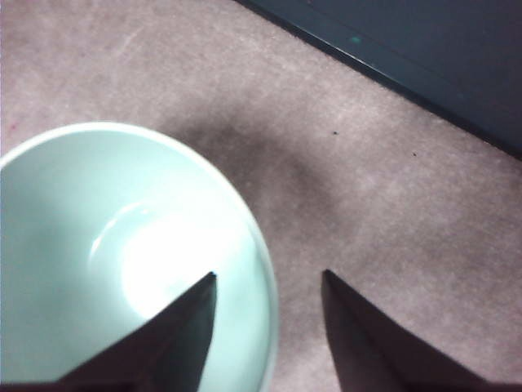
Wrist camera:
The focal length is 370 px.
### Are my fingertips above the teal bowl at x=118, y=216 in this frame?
no

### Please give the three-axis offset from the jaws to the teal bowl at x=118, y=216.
6.8 cm to the left, 0.3 cm up, 4.7 cm forward

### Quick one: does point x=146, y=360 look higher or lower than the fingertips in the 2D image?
lower

